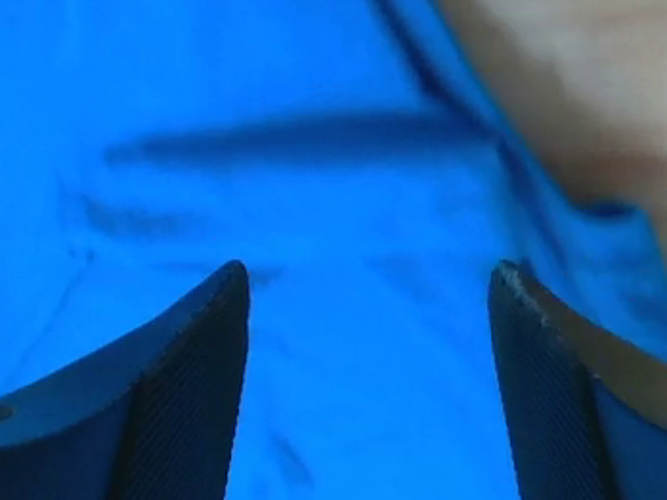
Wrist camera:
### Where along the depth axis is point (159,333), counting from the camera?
Its depth is about 10.6 cm.

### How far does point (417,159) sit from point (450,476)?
It comes to 14.8 cm.

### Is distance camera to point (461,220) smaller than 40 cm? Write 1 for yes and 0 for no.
1

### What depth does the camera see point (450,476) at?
It's roughly 30.7 cm from the lens.

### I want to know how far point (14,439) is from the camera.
The camera is 6.6 cm from point (14,439).

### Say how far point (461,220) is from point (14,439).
Roughly 17.9 cm.

